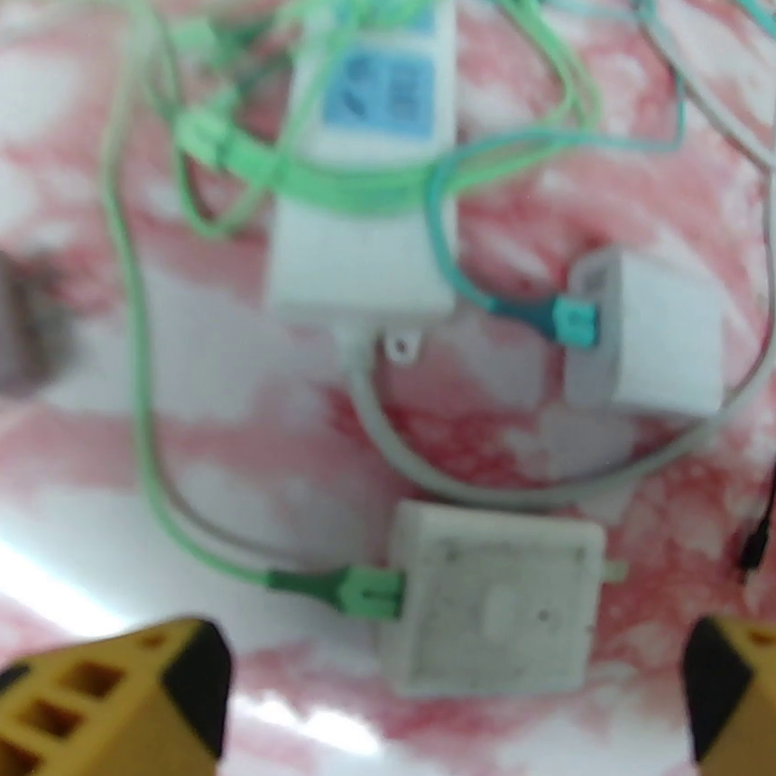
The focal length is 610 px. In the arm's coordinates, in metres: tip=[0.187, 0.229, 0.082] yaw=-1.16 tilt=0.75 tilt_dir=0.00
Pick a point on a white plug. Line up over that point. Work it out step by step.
White plug: pixel (494, 595)
Going straight down, the gripper lands at: (379, 602)
Offset right in the picture ≈ 0.029 m
Offset up in the picture ≈ 0.002 m
Picture right, in the arm's axes = (cos(yaw), sin(yaw)) = (cos(-1.16), sin(-1.16)) = (0.399, -0.917)
Picture up, in the arm's axes = (-sin(yaw), cos(yaw)) = (0.917, 0.399)
Move = offset right · picture right + offset up · picture up = 0.029 · (0.399, -0.917) + 0.002 · (0.917, 0.399) = (0.013, -0.026) m
New position = tip + move = (0.187, 0.229) + (0.013, -0.026) = (0.200, 0.203) m
Distance to move = √(0.013² + (-0.026)²) = 0.029 m
Lined up before the move (within 0.02 m)? 0.029 ≥ 0.02, so no
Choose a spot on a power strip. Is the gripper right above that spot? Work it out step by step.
Power strip: pixel (364, 261)
Going straight down, the gripper lands at: (379, 602)
Offset right in the picture ≈ -0.007 m
Offset up in the picture ≈ 0.089 m
Picture right, in the arm's axes = (cos(yaw), sin(yaw)) = (cos(-1.16), sin(-1.16)) = (0.399, -0.917)
Picture up, in the arm's axes = (-sin(yaw), cos(yaw)) = (0.917, 0.399)
Move = offset right · picture right + offset up · picture up = -0.007 · (0.399, -0.917) + 0.089 · (0.917, 0.399) = (0.079, 0.042) m
New position = tip + move = (0.187, 0.229) + (0.079, 0.042) = (0.266, 0.271) m
Distance to move = √(0.079² + 0.042²) = 0.089 m
Lined up (within 0.02 m)? 0.089 ≥ 0.02, so no
